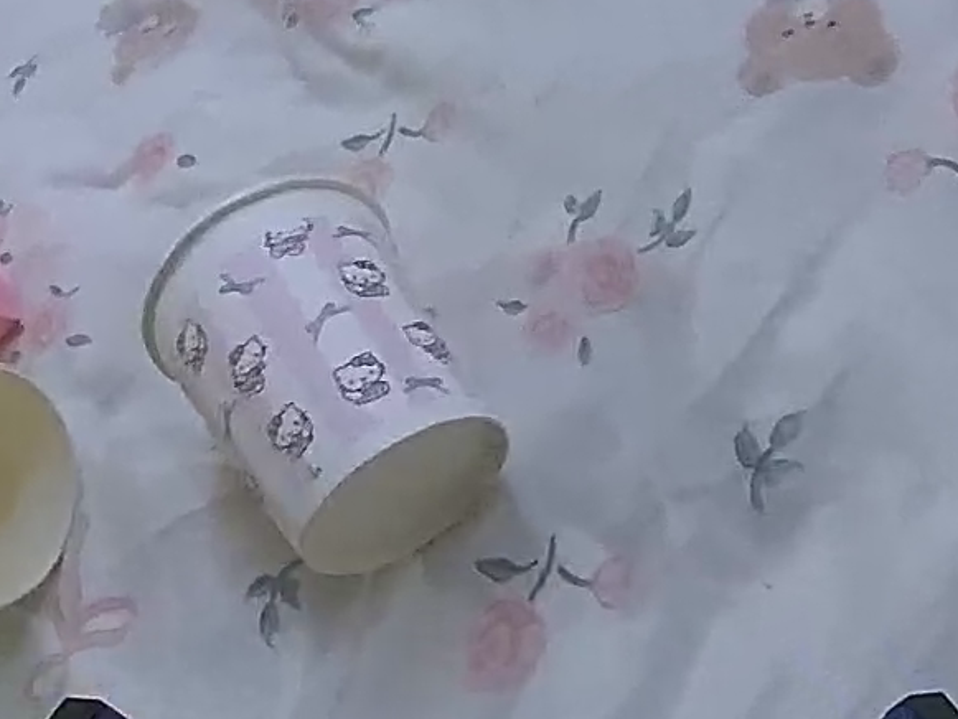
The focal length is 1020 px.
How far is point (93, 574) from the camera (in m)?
0.279
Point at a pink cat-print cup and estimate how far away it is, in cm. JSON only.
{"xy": [282, 322], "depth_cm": 21.1}
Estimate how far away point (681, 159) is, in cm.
24.7
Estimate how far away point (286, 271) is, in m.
0.216
